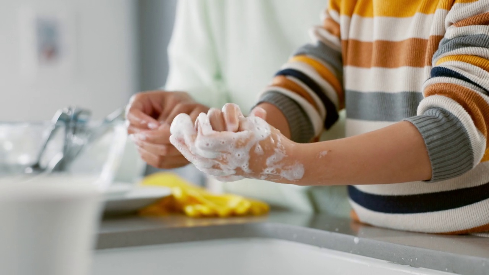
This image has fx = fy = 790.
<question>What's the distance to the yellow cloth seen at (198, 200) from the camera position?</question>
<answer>Around 1.21 meters.</answer>
